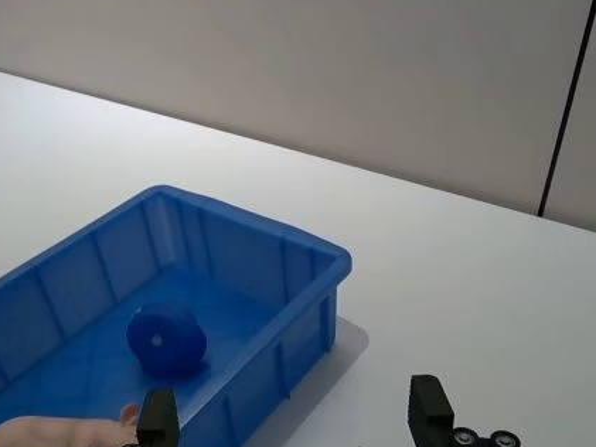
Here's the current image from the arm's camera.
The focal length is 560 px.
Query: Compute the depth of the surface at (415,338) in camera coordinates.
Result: It's roughly 38.5 centimeters from the lens.
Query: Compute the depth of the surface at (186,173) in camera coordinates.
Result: It's roughly 59.5 centimeters from the lens.
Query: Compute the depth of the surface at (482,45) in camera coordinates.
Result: It's roughly 47.0 centimeters from the lens.
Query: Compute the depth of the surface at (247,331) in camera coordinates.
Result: It's roughly 39.1 centimeters from the lens.
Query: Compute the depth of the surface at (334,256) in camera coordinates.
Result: It's roughly 34.8 centimeters from the lens.
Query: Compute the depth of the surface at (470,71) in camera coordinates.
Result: It's roughly 48.5 centimeters from the lens.
